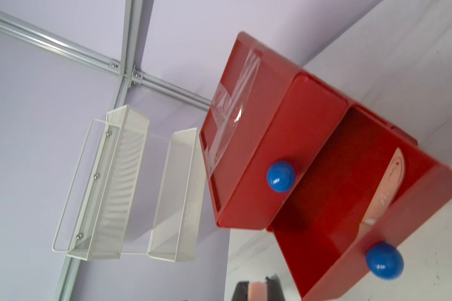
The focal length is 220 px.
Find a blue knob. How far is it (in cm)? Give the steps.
Position in the image: (385, 261)
Endpoints: (370, 270), (399, 253)
Size in pixels = √((399 − 370)² + (270 − 253)²) = 34 px
True size ≈ 2.9 cm
Depth = focal length × true size ÷ size in pixels = 220 × 2.9 ÷ 34 = 18.8 cm
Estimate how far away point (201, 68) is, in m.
0.65
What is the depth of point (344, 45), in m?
0.45
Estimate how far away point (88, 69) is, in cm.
61.6
